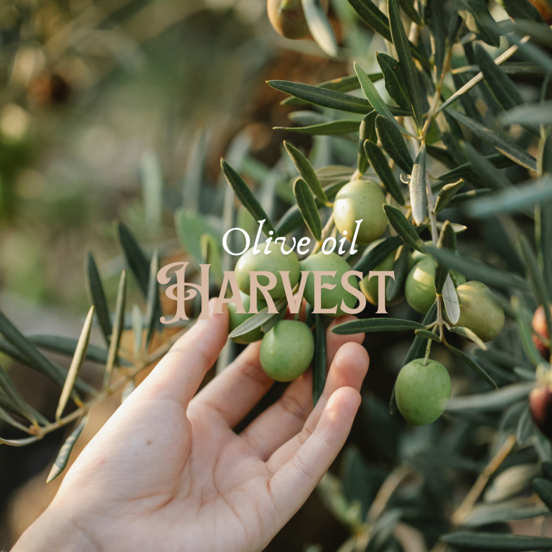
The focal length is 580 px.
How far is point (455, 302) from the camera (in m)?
0.21
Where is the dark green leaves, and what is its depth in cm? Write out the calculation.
Location: (323, 96)
Opposite edges: (267, 82), (372, 109)
Span in the image = sqrt((372 - 267)^2 + (109 - 82)^2) = 108 px
Real span: about 4.0 cm
Depth = focal length * real span / span in the image = 580 * 4.0 / 108 = 21.5 cm
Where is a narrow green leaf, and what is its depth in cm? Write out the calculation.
Location: (116, 328)
Opposite edges: (107, 386), (125, 270)
Span in the image = sqrt((125 - 107)^2 + (386 - 270)^2) = 117 px
Real span: about 5.2 cm
Depth = focal length * real span / span in the image = 580 * 5.2 / 117 = 25.8 cm
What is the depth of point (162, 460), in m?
0.26
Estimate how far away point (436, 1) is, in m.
0.23
